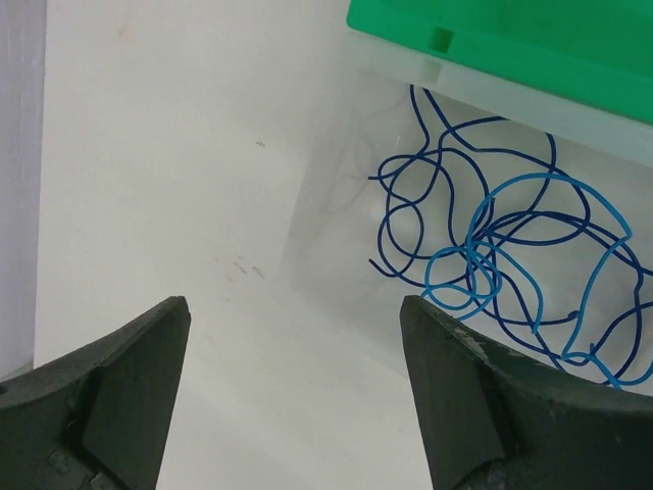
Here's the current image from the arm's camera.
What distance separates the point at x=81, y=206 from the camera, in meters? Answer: ~0.390 metres
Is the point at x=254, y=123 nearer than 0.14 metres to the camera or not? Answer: no
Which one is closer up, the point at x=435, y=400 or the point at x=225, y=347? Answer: the point at x=435, y=400
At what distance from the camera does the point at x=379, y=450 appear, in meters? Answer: ~0.311 metres
